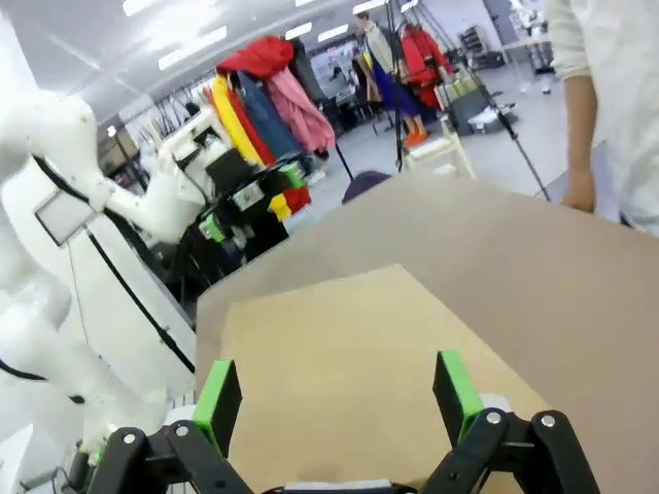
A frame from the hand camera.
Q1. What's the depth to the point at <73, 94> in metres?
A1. Approx. 3.14 m.

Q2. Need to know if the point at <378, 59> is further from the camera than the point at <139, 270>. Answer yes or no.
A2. Yes.

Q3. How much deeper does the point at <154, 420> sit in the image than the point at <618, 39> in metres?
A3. Approx. 0.37 m.

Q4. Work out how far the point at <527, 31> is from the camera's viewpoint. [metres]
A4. Approx. 3.59 m.

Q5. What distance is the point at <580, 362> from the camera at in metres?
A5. Approx. 0.27 m.

